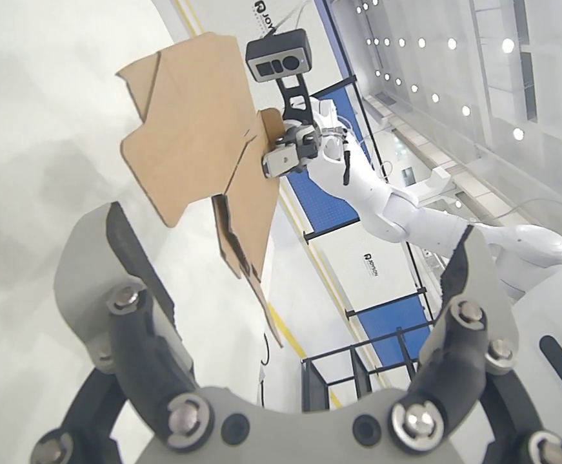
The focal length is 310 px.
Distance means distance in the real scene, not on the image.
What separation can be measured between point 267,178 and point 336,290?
381.0cm

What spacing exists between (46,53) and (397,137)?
6.283m

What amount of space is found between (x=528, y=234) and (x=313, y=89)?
105.37 inches

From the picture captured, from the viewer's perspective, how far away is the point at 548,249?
48.3 centimetres

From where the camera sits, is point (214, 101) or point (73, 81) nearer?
point (214, 101)

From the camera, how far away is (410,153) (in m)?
5.777

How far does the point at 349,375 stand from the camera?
2817mm

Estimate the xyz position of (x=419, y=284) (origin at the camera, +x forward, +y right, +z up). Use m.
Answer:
(3.676, 1.679, -0.644)

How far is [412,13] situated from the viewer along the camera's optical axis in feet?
16.996

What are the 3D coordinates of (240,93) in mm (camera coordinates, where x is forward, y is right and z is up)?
(238, -32, 108)

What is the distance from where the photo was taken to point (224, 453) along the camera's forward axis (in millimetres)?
56

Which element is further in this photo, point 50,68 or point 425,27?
point 425,27

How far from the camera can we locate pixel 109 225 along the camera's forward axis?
0.318 ft

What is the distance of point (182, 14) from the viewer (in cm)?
256.9

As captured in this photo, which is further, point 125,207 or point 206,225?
point 206,225

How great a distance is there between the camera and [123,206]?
1.115 ft

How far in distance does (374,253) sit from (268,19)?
2.708 meters
